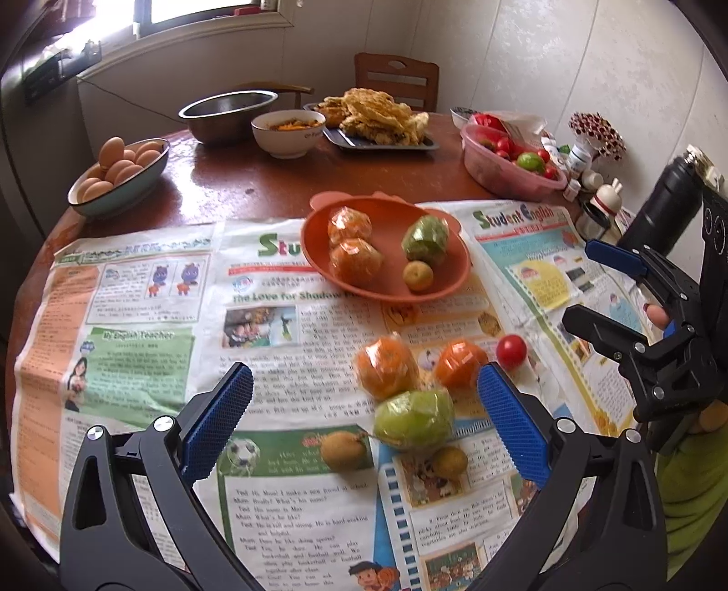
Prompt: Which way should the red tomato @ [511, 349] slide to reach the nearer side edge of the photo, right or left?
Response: right

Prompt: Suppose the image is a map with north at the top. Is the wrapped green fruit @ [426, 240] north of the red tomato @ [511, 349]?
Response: yes

